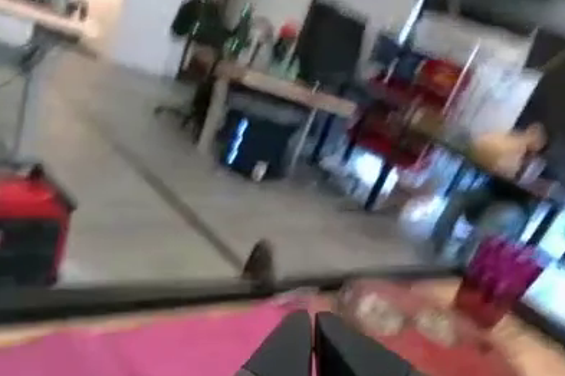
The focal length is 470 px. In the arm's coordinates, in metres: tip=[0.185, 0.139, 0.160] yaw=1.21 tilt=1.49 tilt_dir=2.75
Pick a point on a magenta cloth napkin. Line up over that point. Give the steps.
Magenta cloth napkin: pixel (140, 373)
Spot straight below the gripper: below the picture
Gap right in the picture ≈ -0.044 m
Gap up in the picture ≈ 0.166 m
Picture right, in the arm's axes = (cos(yaw), sin(yaw)) = (cos(1.21), sin(1.21)) = (0.353, 0.936)
Picture up, in the arm's axes = (-sin(yaw), cos(yaw)) = (-0.936, 0.353)
Move = gap right × picture right + gap up × picture up = -0.044 × (0.353, 0.936) + 0.166 × (-0.936, 0.353) = (-0.171, 0.017) m
Goal = tip + move = (0.185, 0.139) + (-0.171, 0.017) = (0.014, 0.156) m
Distance to move = √((-0.171)² + 0.017²) = 0.172 m
Already lined up (within 0.02 m)? 0.172 ≥ 0.02, so no
